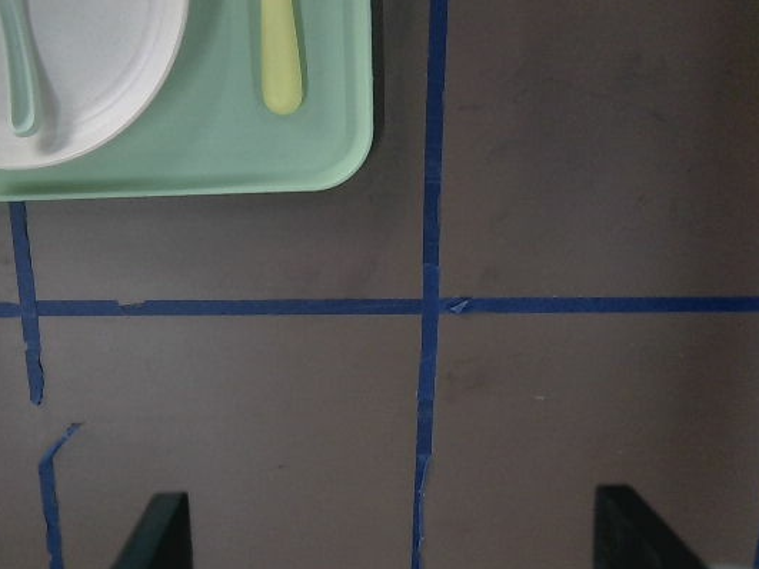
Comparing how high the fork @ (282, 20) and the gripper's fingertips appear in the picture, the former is higher.
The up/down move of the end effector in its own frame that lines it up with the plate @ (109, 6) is 17.5 centimetres up.
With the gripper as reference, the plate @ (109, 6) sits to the left.
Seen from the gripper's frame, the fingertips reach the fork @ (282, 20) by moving 4.4 centimetres to the left, 16.8 centimetres up and 21.3 centimetres forward.
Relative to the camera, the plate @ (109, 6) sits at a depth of 35.6 centimetres.
